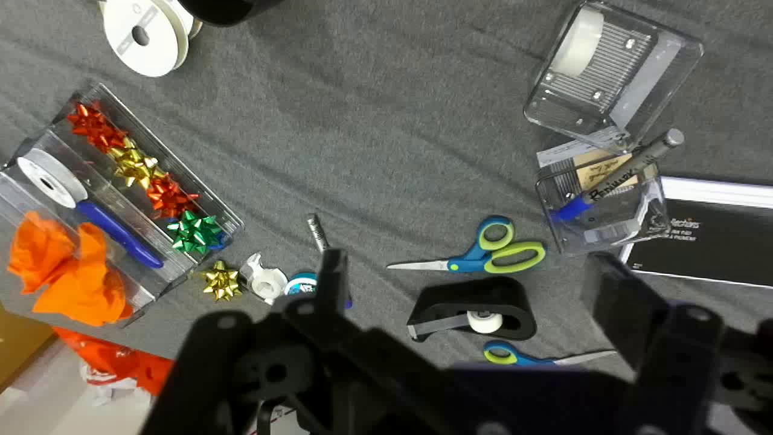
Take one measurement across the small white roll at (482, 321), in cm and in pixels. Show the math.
Physical size ≈ 4.1 cm
Endpoints: (469, 321), (502, 323)
Apparent size = √((502 − 469)² + (323 − 321)²) = 33 px
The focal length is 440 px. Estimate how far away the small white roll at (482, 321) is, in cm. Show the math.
Depth = focal length × physical size / apparent size = 440 × 4.1 / 33 = 54.7 cm
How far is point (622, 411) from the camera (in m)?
0.074
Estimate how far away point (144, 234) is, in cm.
62.5
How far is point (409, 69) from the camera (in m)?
0.467
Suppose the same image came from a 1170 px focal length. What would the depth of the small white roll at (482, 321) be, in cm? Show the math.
Depth = focal length × physical size / apparent size = 1170 × 4.1 / 33 = 145.4 cm
